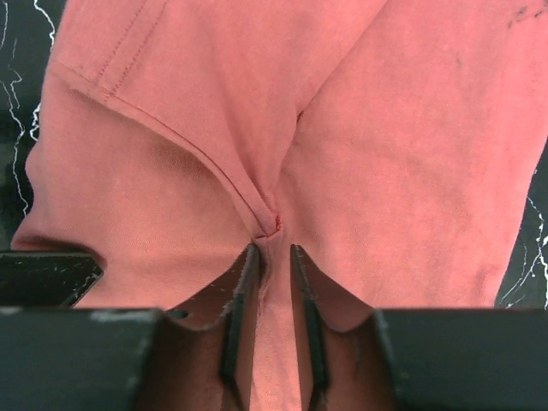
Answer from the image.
Tell me the distance from the camera to the spot at pixel (534, 14).
=> About 14.7 centimetres
If I'm looking through this camera, how far away is the spot at pixel (141, 136)?
=> About 13.1 centimetres
I'm wondering how far the spot at pixel (534, 14) is from the spot at pixel (408, 162).
=> About 8.5 centimetres
depth from camera for the spot at pixel (497, 137)
=> About 15.2 centimetres
